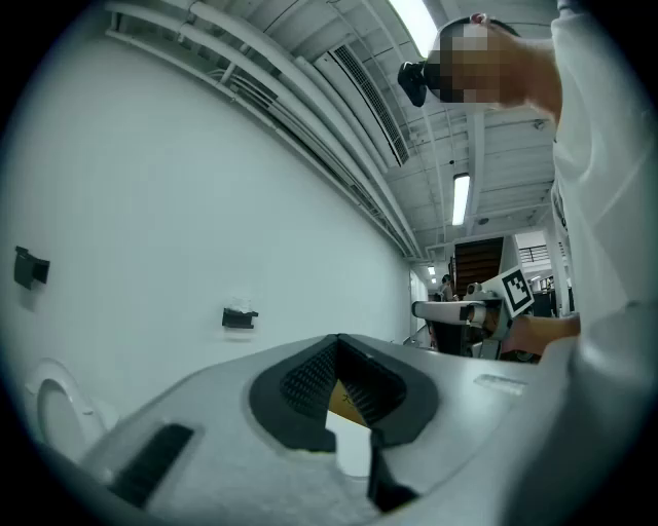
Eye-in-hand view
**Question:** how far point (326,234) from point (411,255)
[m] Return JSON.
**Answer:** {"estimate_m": 3.00}

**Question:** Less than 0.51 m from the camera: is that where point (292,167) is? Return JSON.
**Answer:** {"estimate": false}

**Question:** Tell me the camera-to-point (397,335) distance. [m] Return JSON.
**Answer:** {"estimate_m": 2.92}

